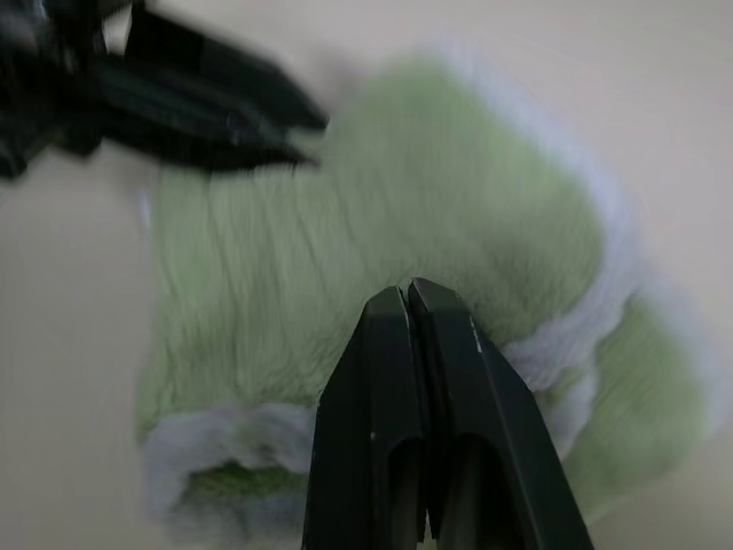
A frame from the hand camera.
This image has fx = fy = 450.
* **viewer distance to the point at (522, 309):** 9 cm
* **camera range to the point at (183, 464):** 8 cm
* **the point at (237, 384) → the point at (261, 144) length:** 7 cm
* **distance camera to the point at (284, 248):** 11 cm
